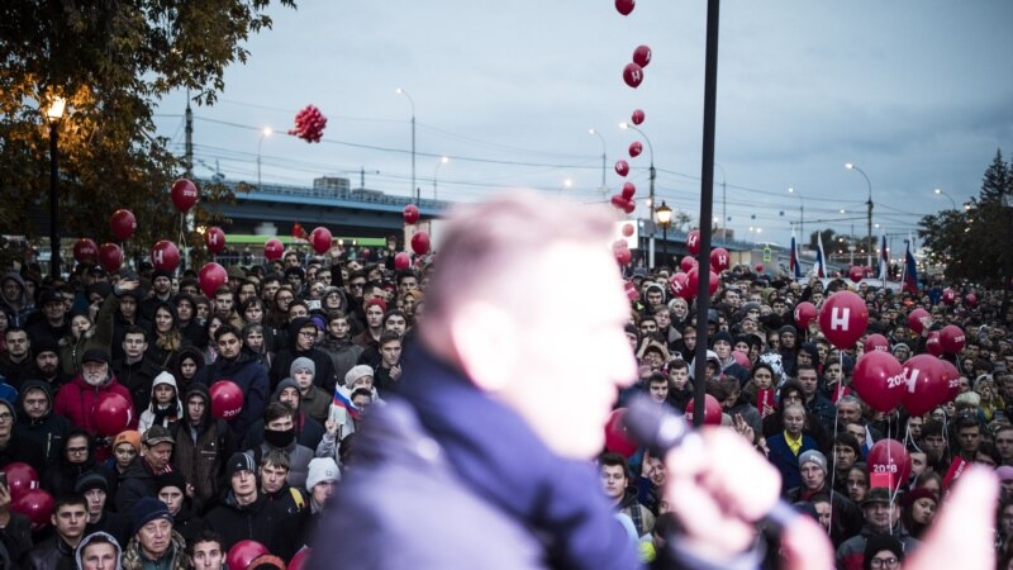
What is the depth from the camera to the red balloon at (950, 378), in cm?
673.0
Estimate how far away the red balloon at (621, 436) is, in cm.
473.0
